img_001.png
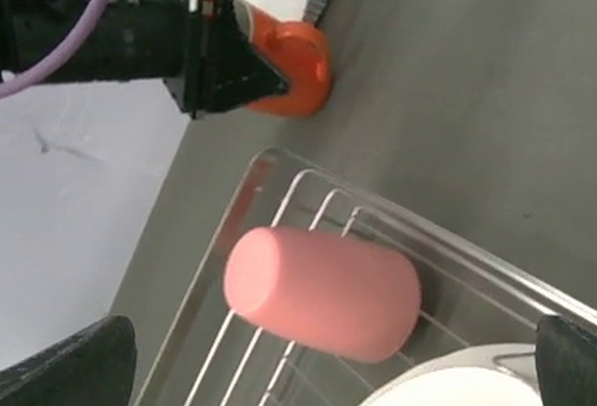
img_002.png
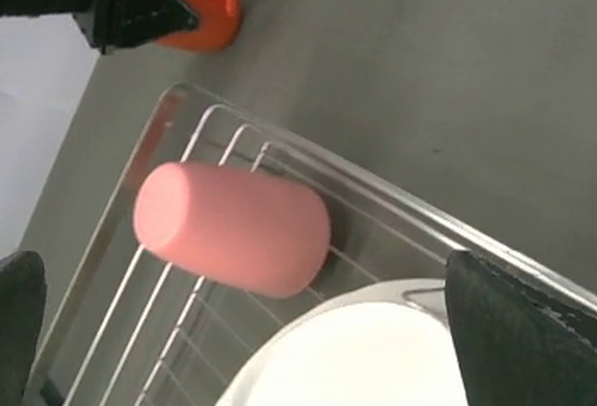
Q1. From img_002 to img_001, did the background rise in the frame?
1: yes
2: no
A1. 2: no

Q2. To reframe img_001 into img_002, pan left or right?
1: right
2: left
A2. 1: right

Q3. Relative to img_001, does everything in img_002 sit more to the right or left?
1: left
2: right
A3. 1: left

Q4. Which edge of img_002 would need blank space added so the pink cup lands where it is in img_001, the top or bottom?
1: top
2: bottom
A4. 1: top

